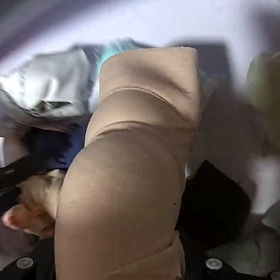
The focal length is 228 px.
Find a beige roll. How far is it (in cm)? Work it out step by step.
Location: (131, 167)
Edges: (57, 205), (175, 222)
Span in pixels = √((175 - 57)² + (222 - 205)²) = 119 px
Real span ≈ 4.8 cm
Depth = focal length · real span / span in pixels = 228 · 4.8 / 119 = 9.2 cm
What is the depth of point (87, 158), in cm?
9.0
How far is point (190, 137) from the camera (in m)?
0.118
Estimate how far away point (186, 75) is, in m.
0.114
